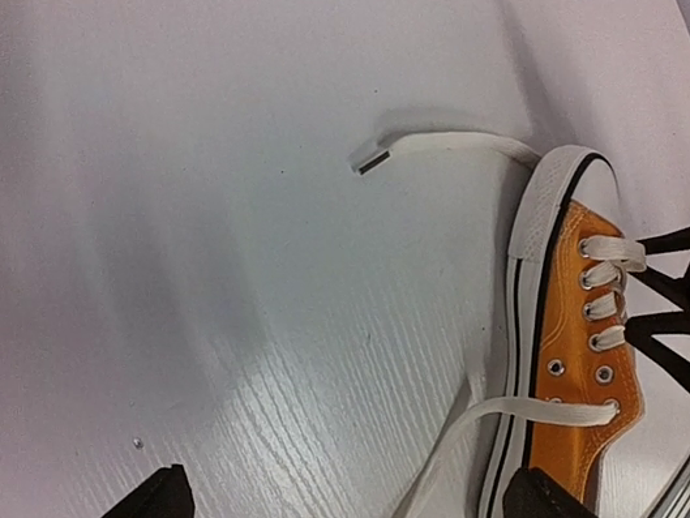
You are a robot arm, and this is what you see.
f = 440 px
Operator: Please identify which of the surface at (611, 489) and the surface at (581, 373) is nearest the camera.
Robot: Looks like the surface at (581, 373).
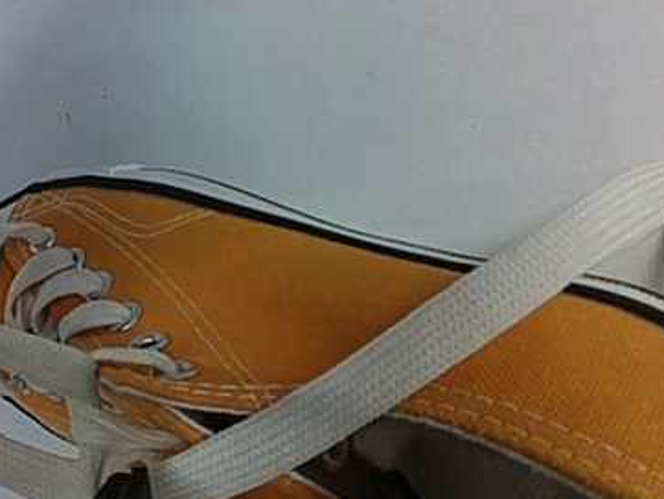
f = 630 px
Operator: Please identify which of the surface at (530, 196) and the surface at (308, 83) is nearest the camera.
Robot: Looks like the surface at (530, 196).
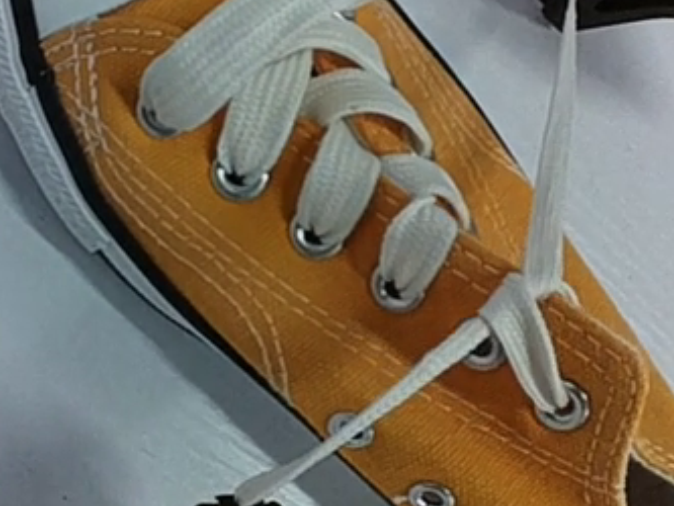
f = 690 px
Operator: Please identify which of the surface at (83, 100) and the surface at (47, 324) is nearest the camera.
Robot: Looks like the surface at (83, 100).
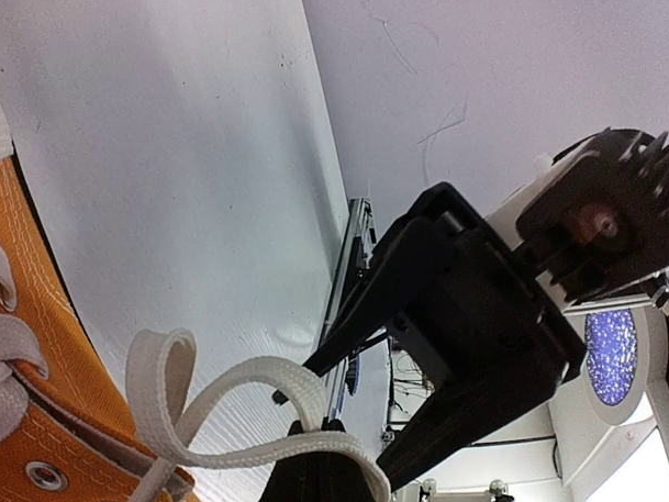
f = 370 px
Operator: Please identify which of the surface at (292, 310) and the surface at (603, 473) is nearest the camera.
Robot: Looks like the surface at (292, 310).
